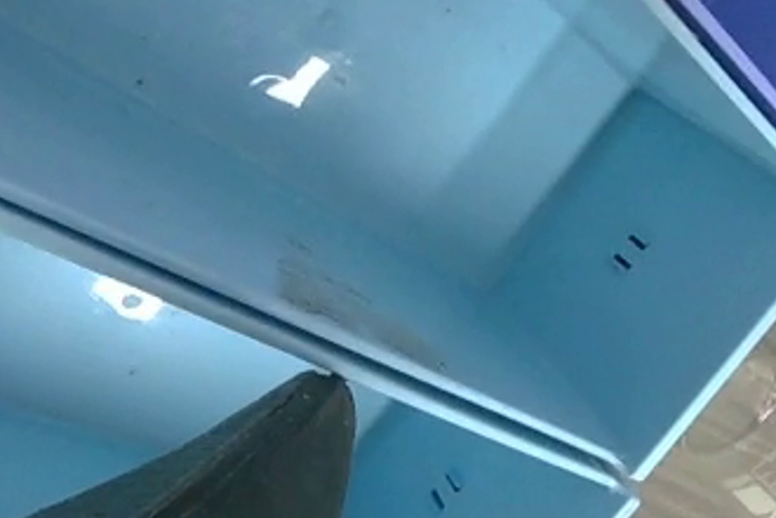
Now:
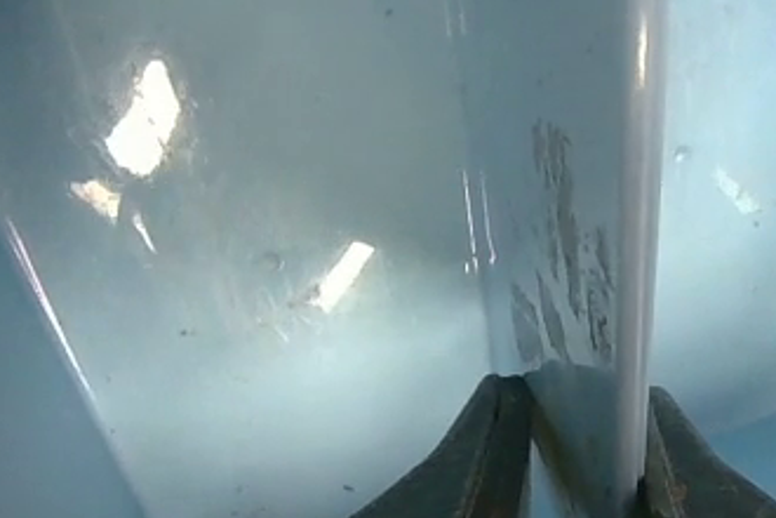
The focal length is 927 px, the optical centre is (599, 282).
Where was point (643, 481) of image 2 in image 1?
on the gripper
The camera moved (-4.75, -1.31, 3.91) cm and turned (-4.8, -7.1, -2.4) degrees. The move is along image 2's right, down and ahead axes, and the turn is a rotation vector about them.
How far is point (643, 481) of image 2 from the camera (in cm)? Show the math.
In image 1: it moves with the camera, so can't triangulate
Depth by eye: about 10.4 cm
